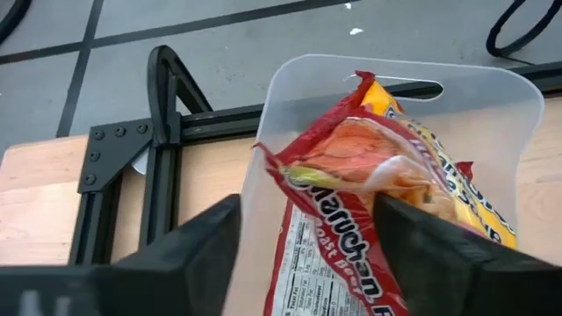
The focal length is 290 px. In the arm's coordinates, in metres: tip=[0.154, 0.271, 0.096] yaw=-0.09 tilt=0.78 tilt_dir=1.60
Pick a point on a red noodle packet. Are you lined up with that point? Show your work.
Red noodle packet: pixel (351, 202)
Where the gripper would land, going straight down: (309, 214)
Error right in the image ≈ 0.017 m
Error up in the image ≈ 0.004 m
Image right, in the arm's axes = (cos(yaw), sin(yaw)) = (cos(-0.09), sin(-0.09)) = (0.996, -0.090)
Image up, in the arm's axes = (-sin(yaw), cos(yaw)) = (0.090, 0.996)
Move = error right × image right + error up × image up = 0.017 × (0.996, -0.090) + 0.004 × (0.090, 0.996) = (0.017, 0.002) m
Target = tip + move = (0.154, 0.271) + (0.017, 0.002) = (0.171, 0.273) m
Length of the move = √(0.017² + 0.002²) = 0.017 m
Lined up (within 0.02 m)? 0.017 < 0.02, so yes
